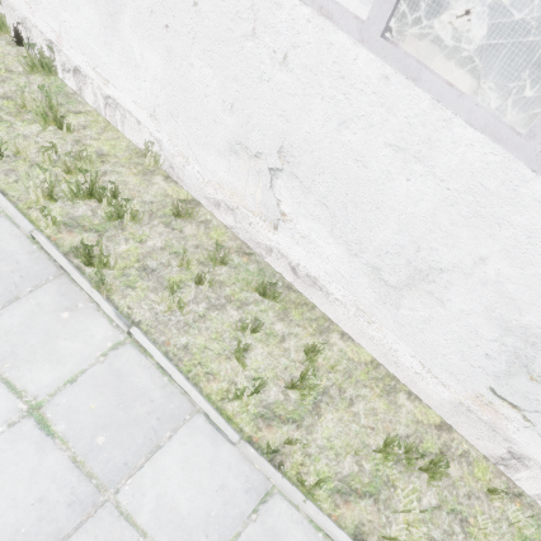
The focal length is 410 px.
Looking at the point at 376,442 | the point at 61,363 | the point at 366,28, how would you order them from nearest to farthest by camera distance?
1. the point at 366,28
2. the point at 61,363
3. the point at 376,442

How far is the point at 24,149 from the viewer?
492 centimetres

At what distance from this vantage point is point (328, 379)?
4.37 meters

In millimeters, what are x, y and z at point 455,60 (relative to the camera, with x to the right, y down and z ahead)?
(3830, -4322, 8373)

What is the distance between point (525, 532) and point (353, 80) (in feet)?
14.8

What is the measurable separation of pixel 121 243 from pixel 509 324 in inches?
157

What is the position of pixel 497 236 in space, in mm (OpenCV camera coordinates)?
(1671, -243, 2927)

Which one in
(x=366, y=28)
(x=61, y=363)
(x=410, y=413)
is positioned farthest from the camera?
(x=410, y=413)

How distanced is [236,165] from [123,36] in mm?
1826

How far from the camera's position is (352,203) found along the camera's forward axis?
12.0 feet

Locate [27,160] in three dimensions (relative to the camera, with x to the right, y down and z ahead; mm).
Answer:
(-2861, -1288, 4977)

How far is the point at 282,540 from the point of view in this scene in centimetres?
344

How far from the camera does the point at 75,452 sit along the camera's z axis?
11.3 feet

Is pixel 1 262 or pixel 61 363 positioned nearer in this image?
pixel 61 363

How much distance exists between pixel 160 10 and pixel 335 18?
1.92m

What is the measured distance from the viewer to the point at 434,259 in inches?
134

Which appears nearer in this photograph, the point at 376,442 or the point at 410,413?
the point at 376,442

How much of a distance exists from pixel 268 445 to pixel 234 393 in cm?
57

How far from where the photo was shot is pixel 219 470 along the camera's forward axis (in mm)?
3581

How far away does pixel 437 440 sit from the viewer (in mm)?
4285

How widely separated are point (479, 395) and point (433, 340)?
0.71m

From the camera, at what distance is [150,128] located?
5.11 meters

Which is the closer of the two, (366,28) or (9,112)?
(366,28)
